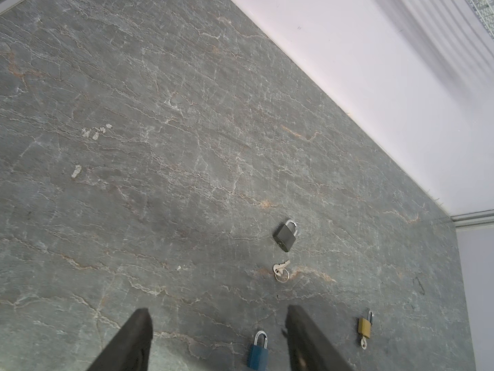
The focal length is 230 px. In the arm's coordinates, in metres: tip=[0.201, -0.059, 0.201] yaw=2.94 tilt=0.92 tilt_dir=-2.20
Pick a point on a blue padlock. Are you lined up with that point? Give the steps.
Blue padlock: at (256, 362)
Going straight down, the gripper lands at: (127, 296)
Gap right in the image ≈ 0.163 m
Gap up in the image ≈ -0.078 m
Image right, in the arm's axes = (cos(yaw), sin(yaw)) = (cos(2.94), sin(2.94)) = (-0.980, 0.200)
Image up, in the arm's axes = (-sin(yaw), cos(yaw)) = (-0.200, -0.980)
Move = gap right · image right + gap up · image up = 0.163 · (-0.980, 0.200) + (-0.078) · (-0.200, -0.980) = (-0.144, 0.109) m
New position = tip + move = (0.201, -0.059) + (-0.144, 0.109) = (0.057, 0.050) m
Length of the move = √((-0.144)² + 0.109²) = 0.181 m
Lined up (within 0.02 m)? 0.181 ≥ 0.02, so no
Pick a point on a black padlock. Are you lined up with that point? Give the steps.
Black padlock: at (284, 235)
Going straight down, the gripper lands at: (127, 296)
Gap right in the image ≈ 0.229 m
Gap up in the image ≈ 0.076 m
Image right, in the arm's axes = (cos(yaw), sin(yaw)) = (cos(2.94), sin(2.94)) = (-0.980, 0.200)
Image up, in the arm's axes = (-sin(yaw), cos(yaw)) = (-0.200, -0.980)
Move = gap right · image right + gap up · image up = 0.229 · (-0.980, 0.200) + 0.076 · (-0.200, -0.980) = (-0.240, -0.029) m
New position = tip + move = (0.201, -0.059) + (-0.240, -0.029) = (-0.039, -0.088) m
Length of the move = √((-0.240)² + (-0.029)²) = 0.242 m
Lined up (within 0.02 m)? 0.242 ≥ 0.02, so no
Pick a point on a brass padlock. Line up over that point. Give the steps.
Brass padlock: at (366, 321)
Going straight down, the gripper lands at: (127, 296)
Gap right in the image ≈ 0.401 m
Gap up in the image ≈ -0.052 m
Image right, in the arm's axes = (cos(yaw), sin(yaw)) = (cos(2.94), sin(2.94)) = (-0.980, 0.200)
Image up, in the arm's axes = (-sin(yaw), cos(yaw)) = (-0.200, -0.980)
Move = gap right · image right + gap up · image up = 0.401 · (-0.980, 0.200) + (-0.052) · (-0.200, -0.980) = (-0.383, 0.131) m
New position = tip + move = (0.201, -0.059) + (-0.383, 0.131) = (-0.182, 0.072) m
Length of the move = √((-0.383)² + 0.131²) = 0.405 m
Lined up before moving (within 0.02 m)? 0.405 ≥ 0.02, so no
